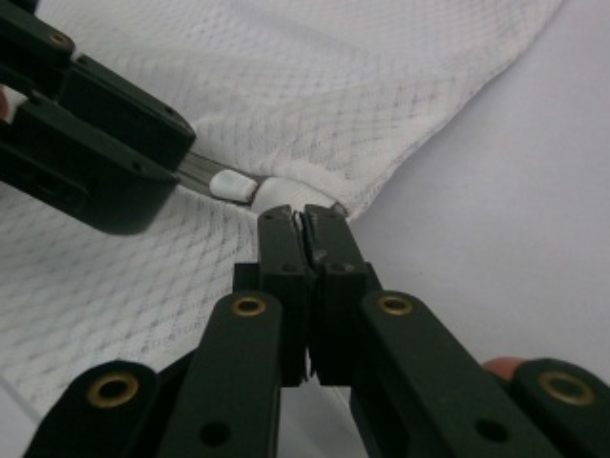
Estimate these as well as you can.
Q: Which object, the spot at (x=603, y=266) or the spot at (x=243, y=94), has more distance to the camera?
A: the spot at (x=243, y=94)
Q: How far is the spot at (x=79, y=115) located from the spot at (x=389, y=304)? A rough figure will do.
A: 10 centimeters
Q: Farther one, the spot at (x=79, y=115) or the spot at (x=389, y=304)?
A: the spot at (x=79, y=115)
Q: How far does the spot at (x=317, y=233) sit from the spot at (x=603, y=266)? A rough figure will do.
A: 11 centimeters
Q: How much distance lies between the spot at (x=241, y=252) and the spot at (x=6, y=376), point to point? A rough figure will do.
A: 8 centimeters
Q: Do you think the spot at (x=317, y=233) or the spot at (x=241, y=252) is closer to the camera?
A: the spot at (x=317, y=233)
